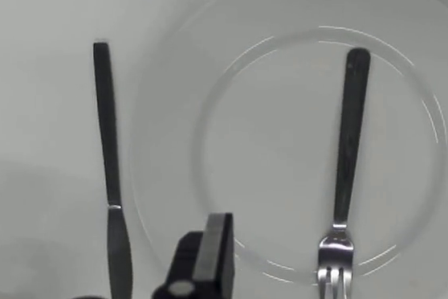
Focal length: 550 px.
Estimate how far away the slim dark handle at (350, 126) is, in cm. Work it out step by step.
True span ≈ 12.1 cm
Endpoints: (340, 224), (359, 48)
Span in the image = √((359 - 340)² + (224 - 48)²) = 177 px
Depth = focal length × true span / span in the image = 550 × 12.1 / 177 = 37.6 cm
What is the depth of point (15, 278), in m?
0.401
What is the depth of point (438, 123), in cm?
37.9
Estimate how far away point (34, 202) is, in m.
0.392
